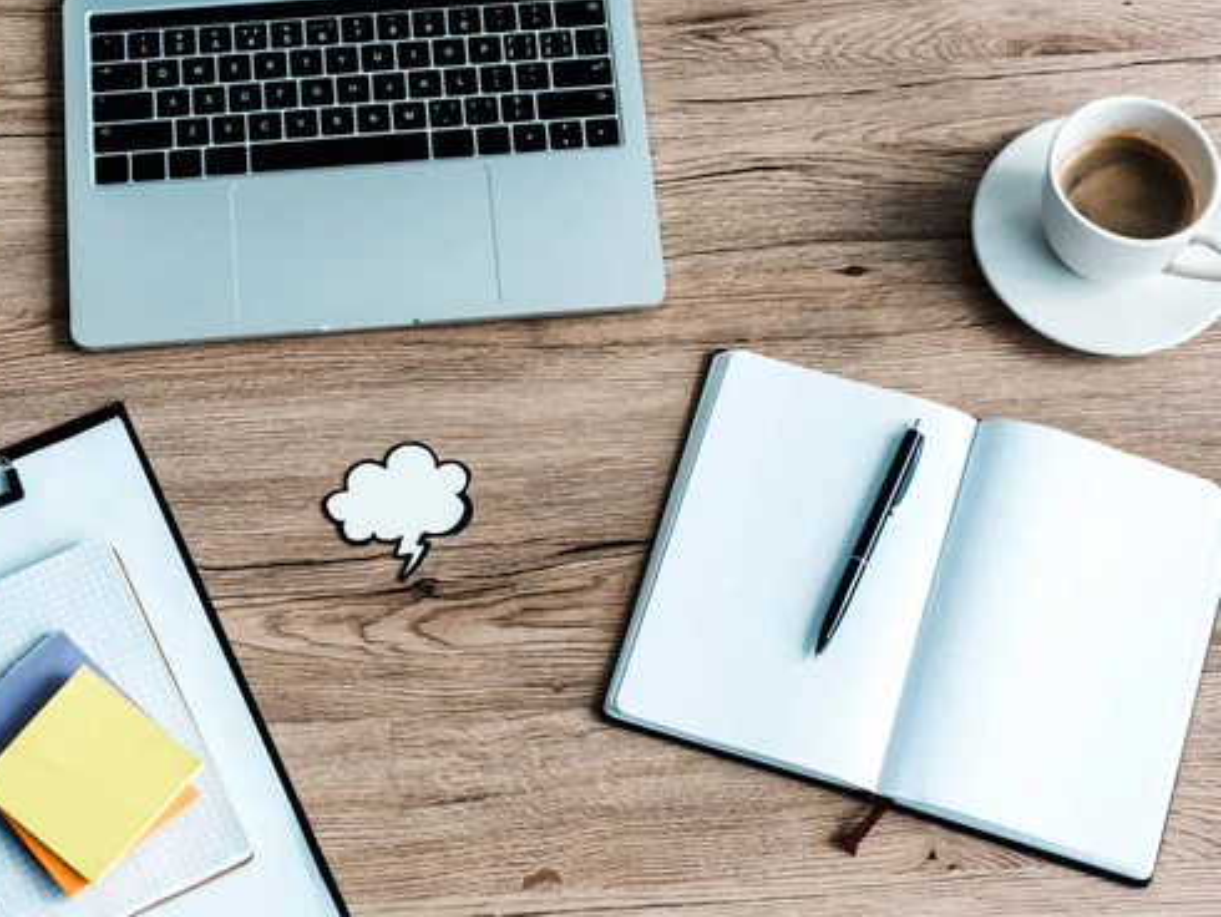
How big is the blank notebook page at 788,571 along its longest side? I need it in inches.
7.4
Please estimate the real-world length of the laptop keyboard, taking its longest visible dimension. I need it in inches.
10.7
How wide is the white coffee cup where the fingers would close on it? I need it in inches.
3.5
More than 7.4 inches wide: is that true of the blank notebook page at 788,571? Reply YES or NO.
NO.
